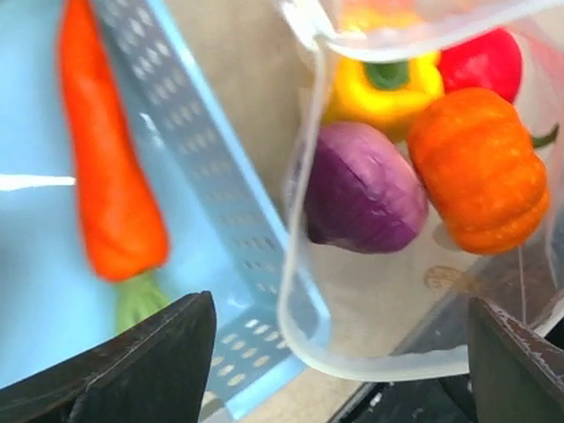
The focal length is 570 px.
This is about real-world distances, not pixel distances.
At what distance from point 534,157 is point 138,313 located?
8.37 inches

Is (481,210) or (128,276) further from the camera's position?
(128,276)

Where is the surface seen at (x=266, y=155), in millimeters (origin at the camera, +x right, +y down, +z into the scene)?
(-9, -35, 361)

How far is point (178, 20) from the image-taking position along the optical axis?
0.342 metres

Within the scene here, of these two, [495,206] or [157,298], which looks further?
[157,298]

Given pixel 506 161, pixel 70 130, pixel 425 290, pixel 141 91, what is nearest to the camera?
pixel 506 161

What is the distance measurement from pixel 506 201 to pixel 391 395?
193 millimetres

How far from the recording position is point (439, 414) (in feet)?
1.315

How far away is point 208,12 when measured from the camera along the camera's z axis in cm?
34.9

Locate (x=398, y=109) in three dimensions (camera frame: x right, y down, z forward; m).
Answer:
(0.062, -0.054, 0.297)

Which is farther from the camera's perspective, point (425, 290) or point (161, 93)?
point (425, 290)

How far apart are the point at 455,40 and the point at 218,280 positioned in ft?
0.731

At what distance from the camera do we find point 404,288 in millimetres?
399

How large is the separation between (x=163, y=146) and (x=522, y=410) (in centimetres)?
27.7

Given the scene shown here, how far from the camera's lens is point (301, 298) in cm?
28.0

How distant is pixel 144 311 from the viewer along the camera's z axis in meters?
0.307

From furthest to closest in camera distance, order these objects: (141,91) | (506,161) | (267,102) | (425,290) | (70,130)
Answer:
(425,290), (267,102), (141,91), (70,130), (506,161)

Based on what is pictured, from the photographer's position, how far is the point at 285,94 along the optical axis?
36.6 centimetres

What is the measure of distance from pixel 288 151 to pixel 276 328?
11.7 cm

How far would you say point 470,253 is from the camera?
0.277 metres

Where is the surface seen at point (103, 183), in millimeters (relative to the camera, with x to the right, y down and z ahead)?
(-84, -14, 290)

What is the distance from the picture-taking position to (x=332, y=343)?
37.9 cm

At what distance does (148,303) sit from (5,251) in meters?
0.074
